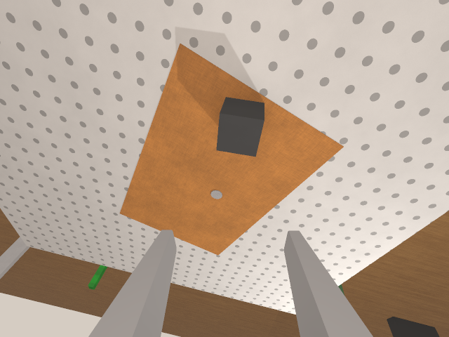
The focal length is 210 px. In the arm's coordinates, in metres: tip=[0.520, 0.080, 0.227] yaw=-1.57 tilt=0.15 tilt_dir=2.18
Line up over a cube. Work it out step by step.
Cube: at (240, 126)
Spot straight below the gripper: (249, 97)
Offset right in the image ≈ -0.007 m
Offset up in the image ≈ -0.016 m
Image right, in the arm's axes = (cos(yaw), sin(yaw)) = (cos(-1.57), sin(-1.57)) = (0.001, -1.000)
Image up, in the arm's axes = (-sin(yaw), cos(yaw)) = (1.000, 0.001)
Move = offset right × image right + offset up × image up = -0.007 × (0.001, -1.000) + (-0.016) × (1.000, 0.001) = (-0.016, 0.007) m
New position = tip + move = (0.520, 0.080) + (-0.016, 0.007) = (0.504, 0.087) m
Distance to move = √((-0.016)² + 0.007²) = 0.017 m
Lined up before the move (within 0.02 m)? 0.017 < 0.02, so yes
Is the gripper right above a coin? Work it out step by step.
Coin: at (216, 194)
Spot straight below the gripper: (249, 97)
Offset right in the image ≈ -0.051 m
Offset up in the image ≈ -0.185 m
Image right, in the arm's axes = (cos(yaw), sin(yaw)) = (cos(-1.57), sin(-1.57)) = (0.001, -1.000)
Image up, in the arm's axes = (-sin(yaw), cos(yaw)) = (1.000, 0.001)
Move = offset right × image right + offset up × image up = -0.051 × (0.001, -1.000) + (-0.185) × (1.000, 0.001) = (-0.185, 0.051) m
New position = tip + move = (0.520, 0.080) + (-0.185, 0.051) = (0.335, 0.131) m
Distance to move = √((-0.185)² + 0.051²) = 0.192 m
Lined up (within 0.02 m)? 0.192 ≥ 0.02, so no
